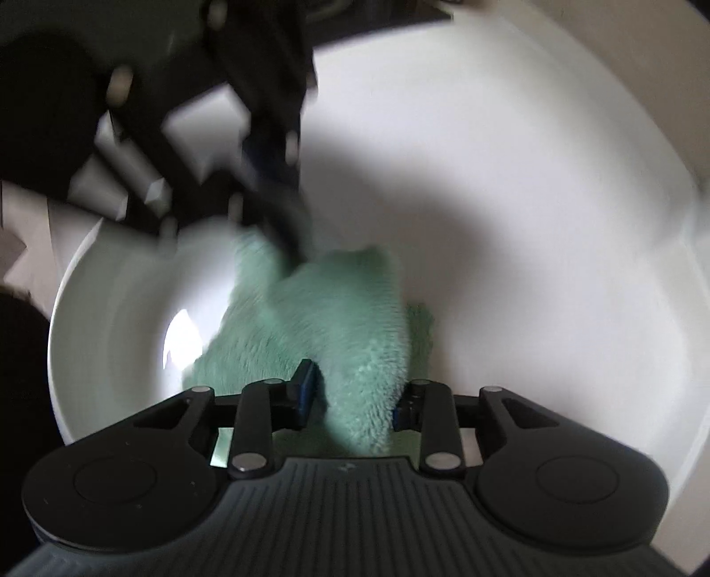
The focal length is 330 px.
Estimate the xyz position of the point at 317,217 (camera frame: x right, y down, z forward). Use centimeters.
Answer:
(-2.6, -6.1, 25.4)

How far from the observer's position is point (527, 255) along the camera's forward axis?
10.10 inches

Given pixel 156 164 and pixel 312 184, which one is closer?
pixel 156 164

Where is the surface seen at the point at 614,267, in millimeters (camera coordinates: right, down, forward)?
(270, -28, 258)

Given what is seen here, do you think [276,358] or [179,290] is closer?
[276,358]

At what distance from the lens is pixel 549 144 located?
28.7cm

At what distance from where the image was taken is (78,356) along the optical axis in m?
0.215

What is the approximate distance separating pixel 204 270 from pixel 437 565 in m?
0.242

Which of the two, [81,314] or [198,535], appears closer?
[198,535]

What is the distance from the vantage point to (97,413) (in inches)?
8.08

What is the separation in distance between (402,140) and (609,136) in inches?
11.01

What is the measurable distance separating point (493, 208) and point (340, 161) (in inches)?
5.48

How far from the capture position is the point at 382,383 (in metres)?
0.100

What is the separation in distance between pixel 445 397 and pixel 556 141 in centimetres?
35.0

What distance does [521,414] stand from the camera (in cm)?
7.6

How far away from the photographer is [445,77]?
0.986 feet

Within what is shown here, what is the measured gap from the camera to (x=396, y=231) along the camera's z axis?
25.5 centimetres

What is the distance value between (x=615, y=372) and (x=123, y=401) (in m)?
0.440

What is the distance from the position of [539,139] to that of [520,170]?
6.3 cm

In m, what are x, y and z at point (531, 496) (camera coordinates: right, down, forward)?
(0.033, 0.036, 0.045)

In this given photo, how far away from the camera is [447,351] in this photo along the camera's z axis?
0.236 meters

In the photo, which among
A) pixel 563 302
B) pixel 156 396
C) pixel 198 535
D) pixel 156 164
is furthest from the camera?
pixel 563 302

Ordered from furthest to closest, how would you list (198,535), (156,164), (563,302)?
(563,302), (156,164), (198,535)
